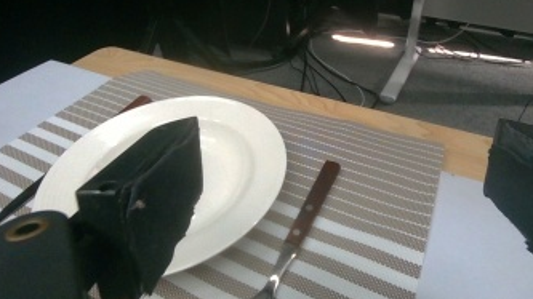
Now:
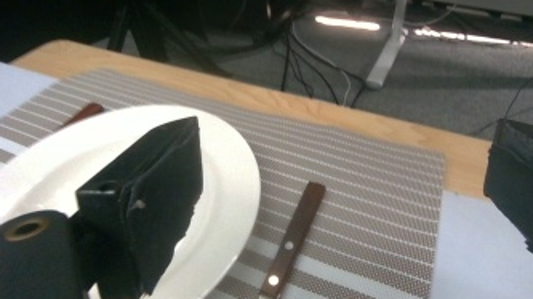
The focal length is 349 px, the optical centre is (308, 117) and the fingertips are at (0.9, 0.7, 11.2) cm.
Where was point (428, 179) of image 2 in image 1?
[428, 163]
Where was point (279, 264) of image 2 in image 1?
[300, 222]
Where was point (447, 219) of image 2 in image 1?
[443, 194]
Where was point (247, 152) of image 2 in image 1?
[275, 134]
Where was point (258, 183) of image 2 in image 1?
[284, 159]
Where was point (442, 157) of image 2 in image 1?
[442, 147]
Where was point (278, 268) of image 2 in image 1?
[299, 224]
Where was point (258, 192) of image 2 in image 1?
[284, 163]
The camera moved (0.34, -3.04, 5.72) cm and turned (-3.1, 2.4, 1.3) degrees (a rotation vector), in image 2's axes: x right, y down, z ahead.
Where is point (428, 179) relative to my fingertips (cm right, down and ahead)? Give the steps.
In image 1: (428, 163)
Lens distortion: small
Corrected for the turn = (428, 163) rotated by (3.1, -2.4, -1.3) degrees = (412, 141)
Disparity in y = 141 − 179 = -38 px
Pixels from centre = 141 − 117 = 24 px
Depth = (focal length × move down − pixels from centre × move ahead) / disparity = (349 × (-3.04) − 24 × 5.72) / (-38) = (-1060.96 − 137.28) / (-38) = -1198.24 / (-38) = 31.5 cm
Right of the camera = (x − centre x) × depth / focal length = (428 − 308) × 31.5 / 349 = 10.8 cm
Down from the camera = (y − centre y) × depth / focal length = (179 − 117) × 31.5 / 349 = 5.6 cm
From the fingertips = (right, down, depth) − fingertips = (10.8, 5.6, 31.5) − (0.9, 0.7, 11.2) = (9.9, 4.9, 20.3) cm
Would the fingertips close on that exact spot? no
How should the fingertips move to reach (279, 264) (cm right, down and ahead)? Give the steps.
In image 1: (300, 222)
Lens distortion: small
Corrected for the turn = (300, 222) rotated by (3.1, -2.4, -1.3) degrees = (288, 202)
Disparity in y = 202 − 264 = -62 px
Pixels from centre = 202 − 117 = 85 px
Depth = (focal length × move down − pixels from centre × move ahead) / disparity = (349 × (-3.04) − 85 × 5.72) / (-62) = (-1060.96 − 486.2) / (-62) = -1547.16 / (-62) = 25.0 cm
Right of the camera = (x − centre x) × depth / focal length = (279 − 308) × 25.0 / 349 = -2.1 cm
Down from the camera = (y − centre y) × depth / focal length = (264 − 117) × 25.0 / 349 = 10.5 cm
From the fingertips = (right, down, depth) − fingertips = (-2.1, 10.5, 25.0) − (0.9, 0.7, 11.2) = (-3.0, 9.8, 13.8) cm
Would the fingertips close on that exact spot? no
